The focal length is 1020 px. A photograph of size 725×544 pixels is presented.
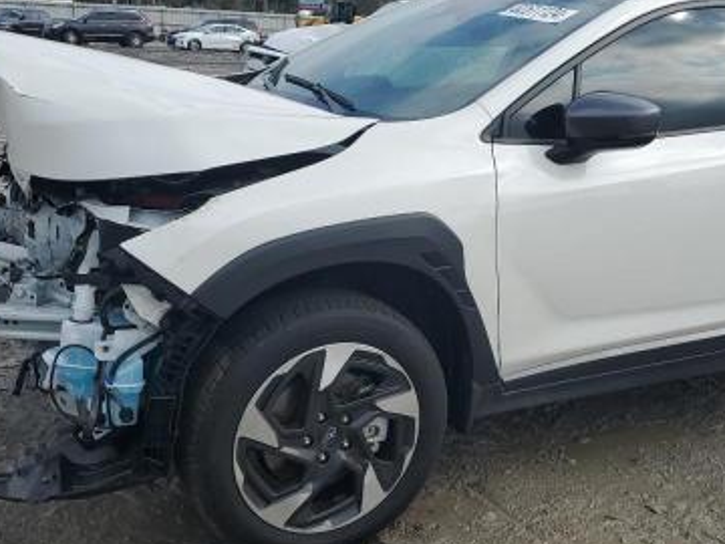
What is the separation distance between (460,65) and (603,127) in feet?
2.22

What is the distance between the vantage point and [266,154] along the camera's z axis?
2910mm

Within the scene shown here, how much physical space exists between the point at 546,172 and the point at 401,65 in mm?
822

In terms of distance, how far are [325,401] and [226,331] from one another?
14.1 inches

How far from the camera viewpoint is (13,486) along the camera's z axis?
2.99 m

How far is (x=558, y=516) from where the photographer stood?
3.48 meters

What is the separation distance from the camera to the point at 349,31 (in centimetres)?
454

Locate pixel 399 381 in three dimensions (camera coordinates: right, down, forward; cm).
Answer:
(12, 33, 310)

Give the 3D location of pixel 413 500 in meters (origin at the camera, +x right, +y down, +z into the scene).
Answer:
(0.17, 0.77, 3.43)

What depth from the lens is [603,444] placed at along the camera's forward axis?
4.06 meters

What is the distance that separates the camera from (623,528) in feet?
11.1

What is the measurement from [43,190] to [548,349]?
1642 millimetres

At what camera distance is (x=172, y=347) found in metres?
2.90

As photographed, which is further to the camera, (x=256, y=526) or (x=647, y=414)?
(x=647, y=414)

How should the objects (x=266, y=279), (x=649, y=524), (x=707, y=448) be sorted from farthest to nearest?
(x=707, y=448) → (x=649, y=524) → (x=266, y=279)

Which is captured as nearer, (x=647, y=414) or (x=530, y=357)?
(x=530, y=357)

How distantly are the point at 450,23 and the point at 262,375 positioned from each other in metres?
1.75

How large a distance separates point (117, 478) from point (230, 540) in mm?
387

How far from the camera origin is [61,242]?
3145 mm

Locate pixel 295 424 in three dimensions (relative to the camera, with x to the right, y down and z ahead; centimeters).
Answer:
(-20, 45, 304)

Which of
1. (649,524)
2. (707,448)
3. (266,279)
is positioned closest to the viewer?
(266,279)

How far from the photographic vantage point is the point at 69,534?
3348 mm

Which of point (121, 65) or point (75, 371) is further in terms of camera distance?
point (121, 65)
